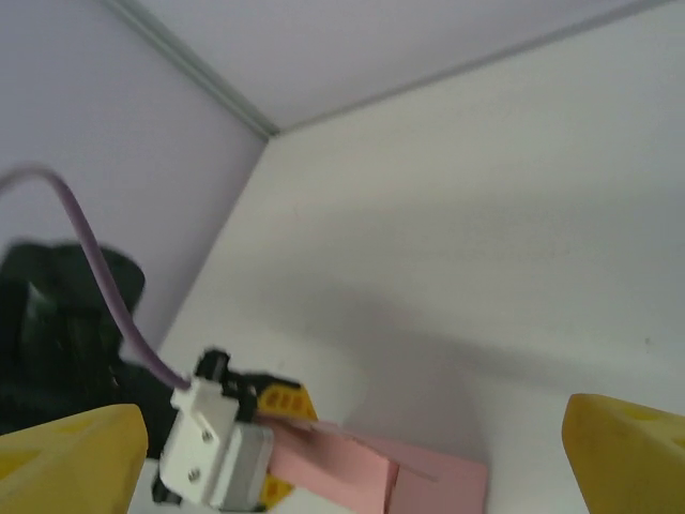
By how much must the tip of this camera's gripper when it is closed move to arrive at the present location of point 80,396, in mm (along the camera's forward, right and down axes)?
(101, -125, 30)

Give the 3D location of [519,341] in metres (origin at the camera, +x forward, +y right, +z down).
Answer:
(0.323, 0.136, 0.065)

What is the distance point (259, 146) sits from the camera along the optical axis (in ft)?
2.824

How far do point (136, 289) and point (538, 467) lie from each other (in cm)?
27.3

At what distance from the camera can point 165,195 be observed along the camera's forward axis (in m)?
0.742

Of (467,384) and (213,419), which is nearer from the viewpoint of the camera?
(213,419)

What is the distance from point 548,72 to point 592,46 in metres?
0.043

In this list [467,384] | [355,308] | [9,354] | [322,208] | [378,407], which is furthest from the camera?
[322,208]

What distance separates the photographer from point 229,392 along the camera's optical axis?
23.6 centimetres

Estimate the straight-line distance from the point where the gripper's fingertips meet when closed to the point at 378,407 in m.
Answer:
0.305

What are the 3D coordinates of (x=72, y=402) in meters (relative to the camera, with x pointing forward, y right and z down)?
(0.194, -0.128, 0.068)

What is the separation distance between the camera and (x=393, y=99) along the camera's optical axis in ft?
2.034

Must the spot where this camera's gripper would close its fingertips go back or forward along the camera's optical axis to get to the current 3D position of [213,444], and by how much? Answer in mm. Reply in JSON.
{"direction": "forward", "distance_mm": 111}

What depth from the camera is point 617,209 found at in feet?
1.050

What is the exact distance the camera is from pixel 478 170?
0.435 m

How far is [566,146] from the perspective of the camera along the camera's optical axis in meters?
0.378

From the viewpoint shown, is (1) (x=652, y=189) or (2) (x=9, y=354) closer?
(2) (x=9, y=354)

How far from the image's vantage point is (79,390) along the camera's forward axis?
0.635 ft

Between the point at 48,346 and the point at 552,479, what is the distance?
0.296m

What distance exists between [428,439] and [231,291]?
16.83 inches

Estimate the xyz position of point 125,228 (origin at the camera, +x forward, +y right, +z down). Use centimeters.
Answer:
(69.8, -36.8, -4.8)

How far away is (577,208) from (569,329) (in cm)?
10.5

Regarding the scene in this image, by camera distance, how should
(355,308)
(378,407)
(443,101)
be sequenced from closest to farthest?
(378,407), (355,308), (443,101)

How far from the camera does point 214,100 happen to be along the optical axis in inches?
31.23

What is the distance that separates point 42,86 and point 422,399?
2.263 ft

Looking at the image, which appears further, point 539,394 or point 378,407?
point 378,407

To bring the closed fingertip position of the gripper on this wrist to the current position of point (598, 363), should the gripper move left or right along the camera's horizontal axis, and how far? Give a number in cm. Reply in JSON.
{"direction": "right", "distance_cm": 17.1}
